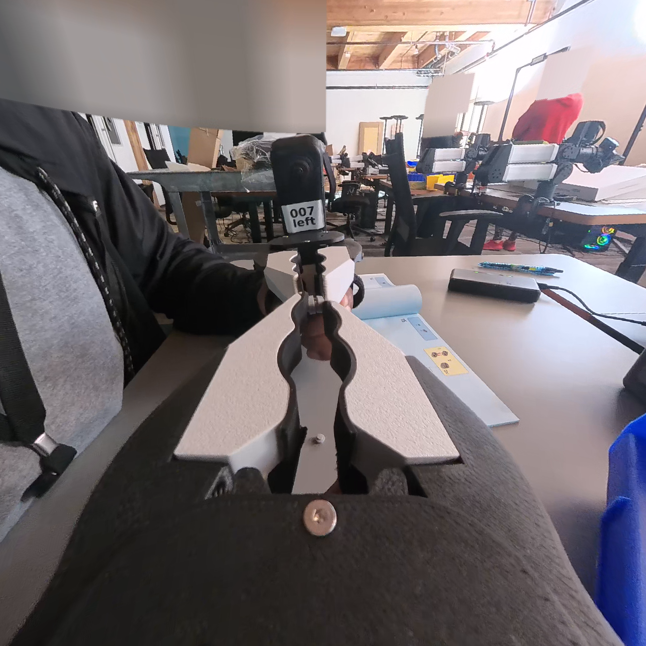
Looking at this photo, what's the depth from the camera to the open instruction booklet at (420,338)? 36.3 centimetres
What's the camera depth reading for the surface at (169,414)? 7.3 centimetres
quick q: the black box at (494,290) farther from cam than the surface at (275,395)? Yep
